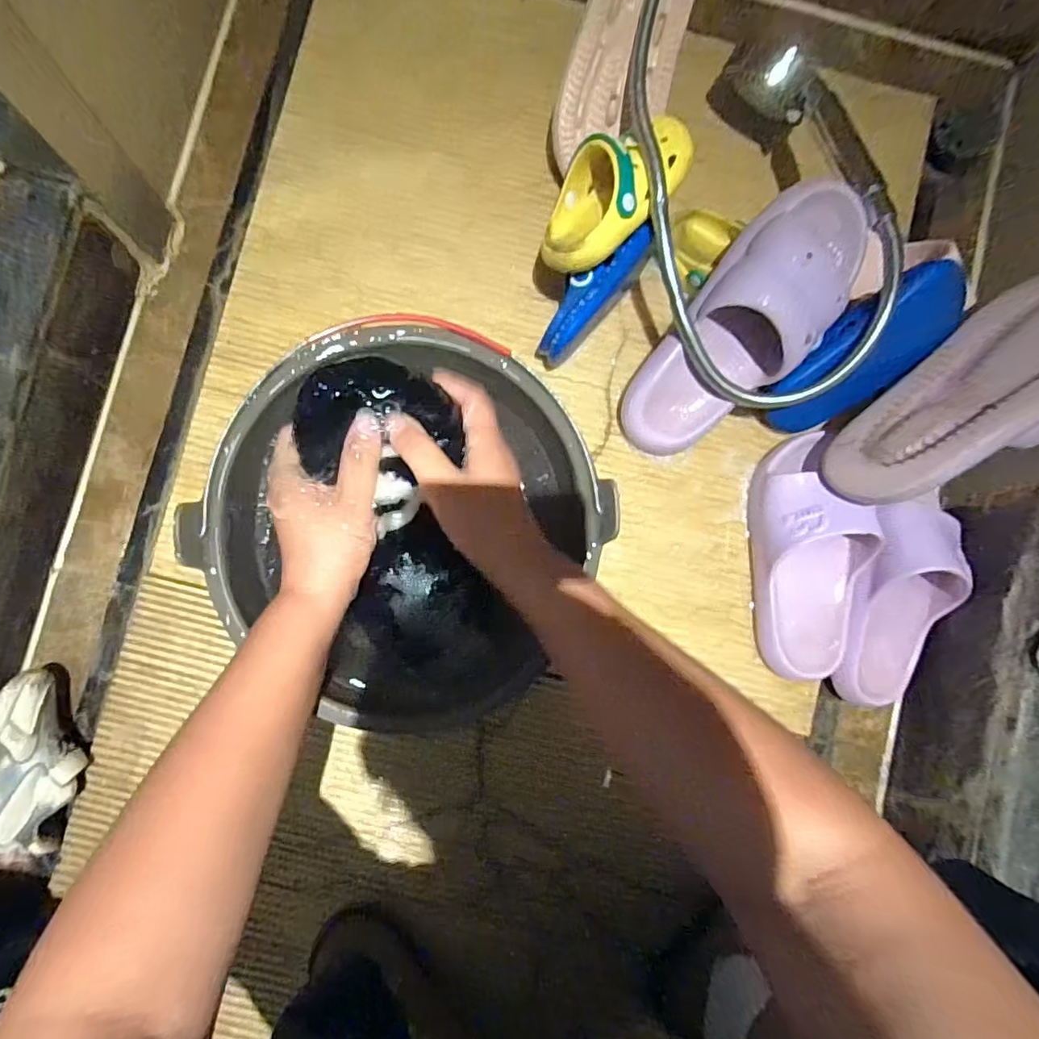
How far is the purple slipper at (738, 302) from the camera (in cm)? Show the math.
Edge pixels: (851, 188), (651, 455)
Physical span parallel to the image plane ≈ 30.7 cm
Span in the image = sqrt((851 - 651)^2 + (455 - 188)^2) = 334 px
Focal length ≈ 530 px
Distance = focal length * physical span / span in the image = 530 * 30.7 / 334 = 48.7 cm
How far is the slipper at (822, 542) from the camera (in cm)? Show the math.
Edge pixels: (806, 433), (822, 681)
Physical span parallel to the image plane ≈ 24.3 cm
Span in the image = sqrt((822 - 806)^2 + (681 - 433)^2) = 249 px
Distance = focal length * physical span / span in the image = 530 * 24.3 / 249 = 51.7 cm
